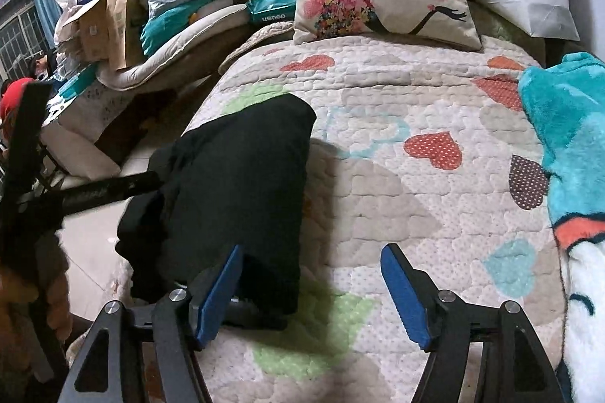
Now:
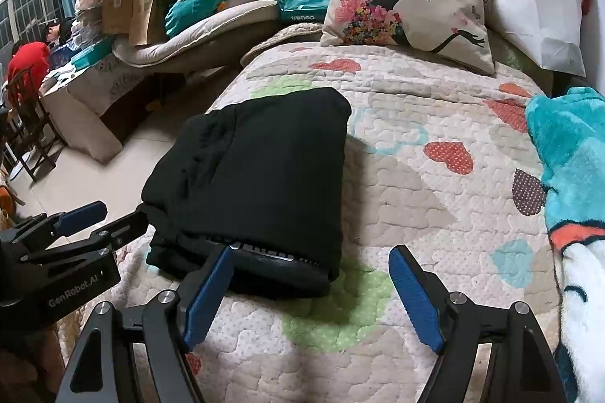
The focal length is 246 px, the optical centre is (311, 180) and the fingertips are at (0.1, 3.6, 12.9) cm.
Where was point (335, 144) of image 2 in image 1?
[295, 157]
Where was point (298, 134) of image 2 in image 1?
[251, 154]
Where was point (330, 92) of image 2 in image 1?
[290, 100]
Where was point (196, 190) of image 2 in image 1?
[164, 222]
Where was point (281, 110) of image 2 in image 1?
[236, 130]
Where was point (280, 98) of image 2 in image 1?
[236, 116]
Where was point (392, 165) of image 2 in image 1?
[368, 169]
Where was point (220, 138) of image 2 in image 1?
[183, 167]
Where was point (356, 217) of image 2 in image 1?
[327, 235]
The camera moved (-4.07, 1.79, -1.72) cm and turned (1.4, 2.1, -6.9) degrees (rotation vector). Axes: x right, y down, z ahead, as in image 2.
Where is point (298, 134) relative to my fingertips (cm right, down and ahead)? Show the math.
Match in image 1: (251, 154)
Lens distortion: small
Without the rotation = (251, 154) rotated by (-1.4, -2.1, 6.9) degrees = (245, 152)
Shift in x = 245 - 298 = -53 px
Pixels from centre = 245 - 311 = -66 px
Depth = (focal length * move right - pixels from centre * move ahead) / shift = (246 * (-4.07) - (-66) * (-1.72)) / (-53) = (-1001.22 - 113.52) / (-53) = -1114.74 / (-53) = 21.0 cm
Right of the camera = (x - centre x) * depth / focal length = (298 - 311) * 21.0 / 246 = -1.1 cm
Down from the camera = (y - centre y) * depth / focal length = (134 - 180) * 21.0 / 246 = -3.9 cm
Offset = (right, down, depth) - fingertips = (-1.1, -3.9, 21.0) - (0.1, 3.6, 12.9) = (-1.2, -7.5, 8.1) cm
Between the fingers? no
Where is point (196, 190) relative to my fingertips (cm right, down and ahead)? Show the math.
Match in image 1: (164, 222)
Lens distortion: too large to triangulate
Depth by eye: about 17.6 cm
Right of the camera: about -8.9 cm
Down from the camera: about 0.8 cm
Offset = (right, down, depth) - fingertips = (-8.9, 0.8, 17.6) - (0.1, 3.6, 12.9) = (-9.0, -2.8, 4.7) cm
Between the fingers? no
